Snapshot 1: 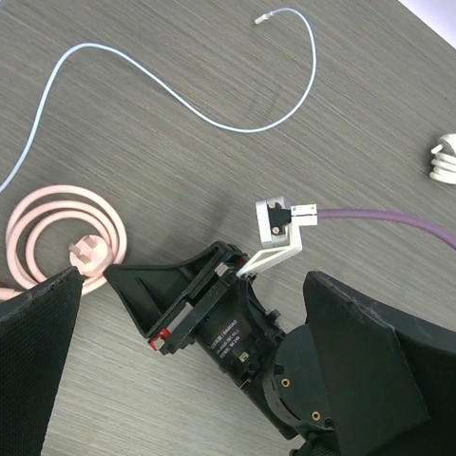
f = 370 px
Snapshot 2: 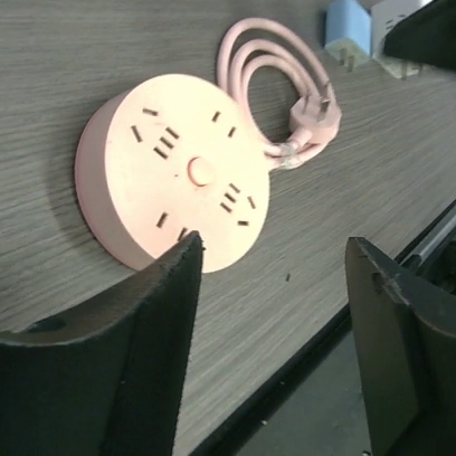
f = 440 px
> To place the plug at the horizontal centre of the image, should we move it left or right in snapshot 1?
Right
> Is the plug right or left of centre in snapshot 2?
Right
